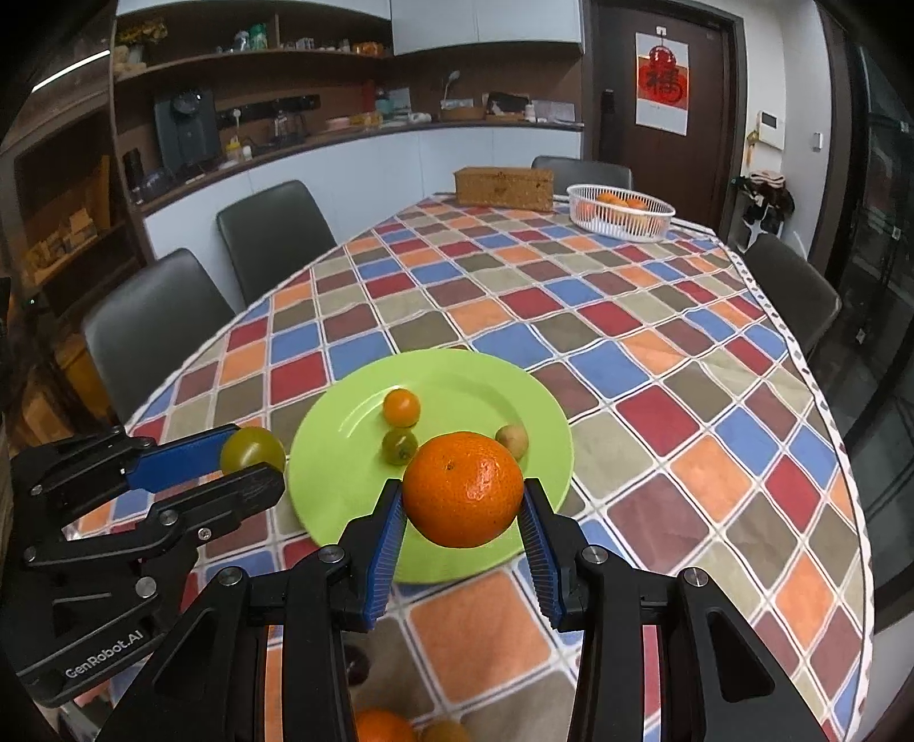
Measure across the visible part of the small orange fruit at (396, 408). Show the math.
True size ≈ 3.1 cm
Endpoints: (382, 408), (420, 408)
Size in the image = 420 − 382 = 38 px
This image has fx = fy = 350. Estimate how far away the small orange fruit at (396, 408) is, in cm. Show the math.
Distance from the camera = focal length × true size / size in the image = 350 × 3.1 / 38 = 28.6 cm
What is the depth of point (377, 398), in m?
0.306
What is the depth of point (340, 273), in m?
0.549
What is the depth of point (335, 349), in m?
0.384
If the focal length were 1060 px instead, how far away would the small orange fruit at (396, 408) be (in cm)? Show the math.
Distance from the camera = focal length × true size / size in the image = 1060 × 3.1 / 38 = 86.5 cm
